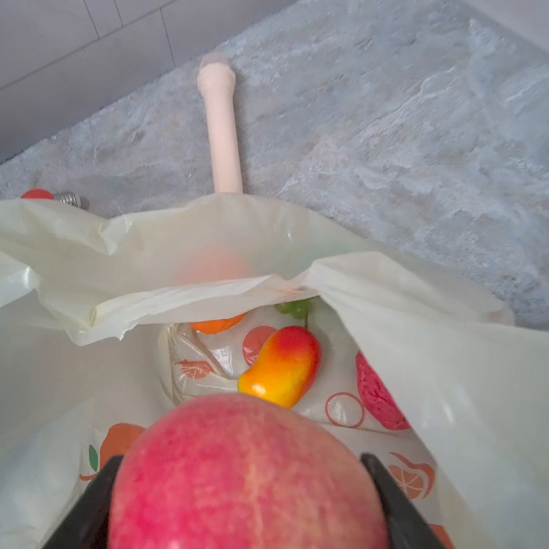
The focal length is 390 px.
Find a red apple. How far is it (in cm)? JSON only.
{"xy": [243, 493], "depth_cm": 6.4}
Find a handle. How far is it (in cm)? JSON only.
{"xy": [216, 75], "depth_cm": 48.3}
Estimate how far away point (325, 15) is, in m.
0.58
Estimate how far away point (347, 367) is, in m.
0.35
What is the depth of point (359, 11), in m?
0.57
